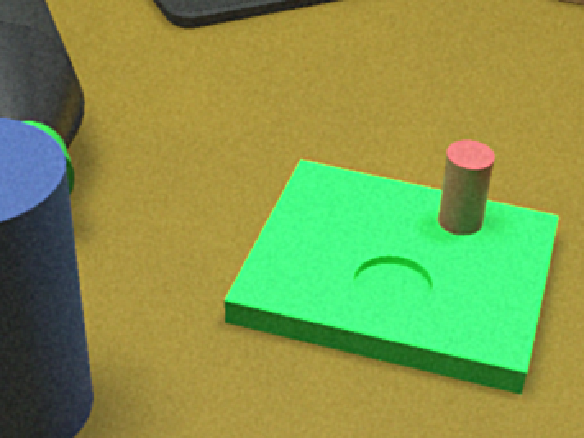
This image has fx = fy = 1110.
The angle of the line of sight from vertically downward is 51 deg.
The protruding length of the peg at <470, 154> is 0.03 metres.
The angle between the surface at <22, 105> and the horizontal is 31 deg.
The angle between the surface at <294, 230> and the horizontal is 0 deg.
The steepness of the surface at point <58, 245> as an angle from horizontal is 90 deg.
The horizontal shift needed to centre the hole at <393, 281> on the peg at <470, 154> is 0.04 metres.
